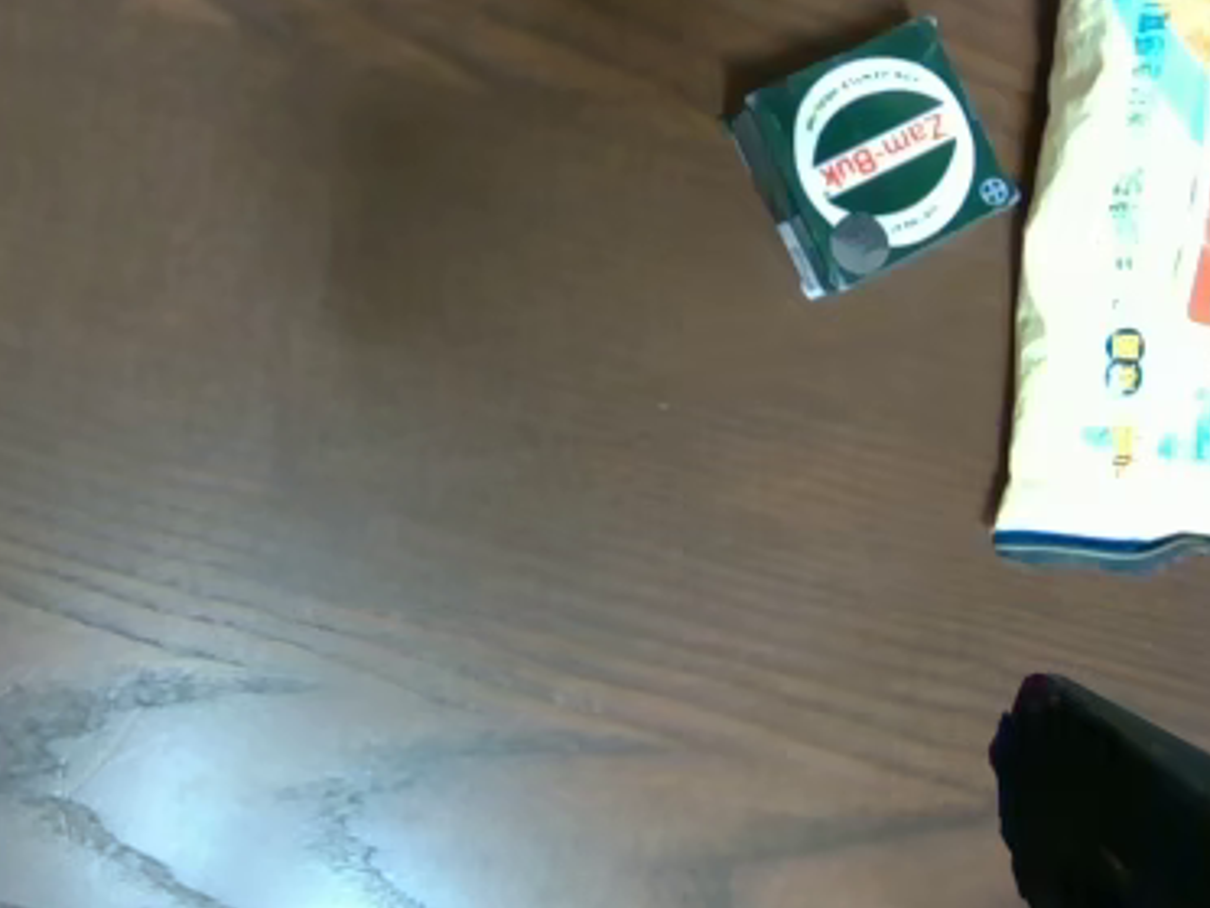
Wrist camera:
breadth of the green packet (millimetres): 65
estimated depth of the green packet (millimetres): 306
